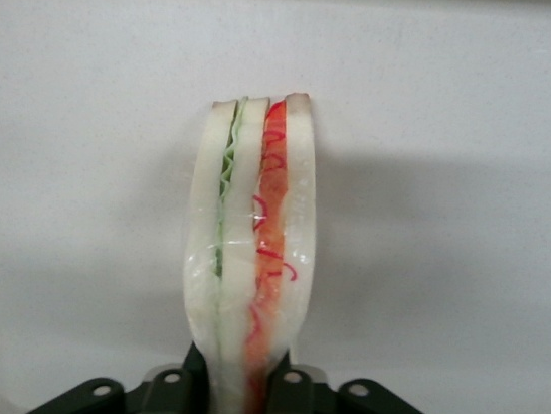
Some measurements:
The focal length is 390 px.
Can you tell me whether the spot at pixel x=490, y=201 or the sandwich at pixel x=250, y=226 is closer to the camera?

The sandwich at pixel x=250, y=226.

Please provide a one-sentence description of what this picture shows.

A wrapped sandwich with green and orange-red fillings stands upright between black gripper fingers against a plain whitish background.

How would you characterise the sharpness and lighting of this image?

Slightly soft, with muted lighting

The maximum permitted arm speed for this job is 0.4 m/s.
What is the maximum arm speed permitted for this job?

0.4 m/s

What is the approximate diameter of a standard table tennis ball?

A standard table tennis ball is 40 millimetres in diameter.

In three-dimensional space, how far apart are the spot at pixel x=490, y=201 and the sandwich at pixel x=250, y=226 (cm)? A rough figure will do.

About 14 cm.

Tell me the distance from the camera to the spot at pixel x=183, y=225. (Unit: cm) A rough figure will do.

About 21 cm.

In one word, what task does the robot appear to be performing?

Grasping

What distance is the spot at pixel x=473, y=226 from the camera at (cm)? A rough figure will do.

About 20 cm.

